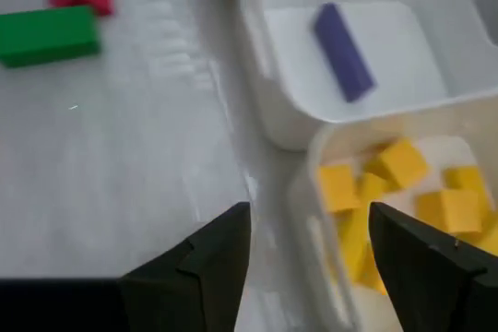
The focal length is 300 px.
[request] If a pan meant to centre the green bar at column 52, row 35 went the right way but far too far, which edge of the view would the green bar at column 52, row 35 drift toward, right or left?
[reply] Right
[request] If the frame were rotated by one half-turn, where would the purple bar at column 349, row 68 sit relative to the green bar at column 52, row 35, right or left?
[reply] Left
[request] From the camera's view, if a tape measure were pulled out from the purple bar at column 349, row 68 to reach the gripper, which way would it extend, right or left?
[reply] Left
